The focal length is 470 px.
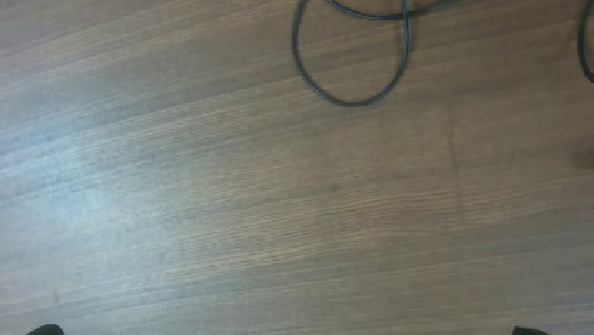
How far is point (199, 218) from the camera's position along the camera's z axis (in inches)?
16.21

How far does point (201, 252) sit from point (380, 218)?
0.160m

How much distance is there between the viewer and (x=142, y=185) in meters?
0.422

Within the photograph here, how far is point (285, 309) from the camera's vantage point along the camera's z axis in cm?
39.6

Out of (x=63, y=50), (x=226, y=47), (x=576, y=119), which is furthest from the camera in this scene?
(x=63, y=50)

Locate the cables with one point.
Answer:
(298, 35)

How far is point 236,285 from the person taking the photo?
0.404 m

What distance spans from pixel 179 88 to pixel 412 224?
235mm

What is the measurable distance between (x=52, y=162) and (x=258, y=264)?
0.727ft

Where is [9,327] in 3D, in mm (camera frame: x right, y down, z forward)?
(-281, 156, 443)

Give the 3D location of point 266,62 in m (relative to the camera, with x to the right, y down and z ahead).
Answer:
(-0.026, -0.091, 0.404)

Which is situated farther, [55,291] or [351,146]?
[55,291]

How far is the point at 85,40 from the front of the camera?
43.5 cm

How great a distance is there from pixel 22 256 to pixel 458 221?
15.93 inches

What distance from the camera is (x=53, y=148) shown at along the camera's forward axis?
17.27 inches

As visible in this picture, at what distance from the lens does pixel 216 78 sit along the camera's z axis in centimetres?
41.2

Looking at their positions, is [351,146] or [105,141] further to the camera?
[105,141]

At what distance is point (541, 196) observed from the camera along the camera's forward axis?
0.363m
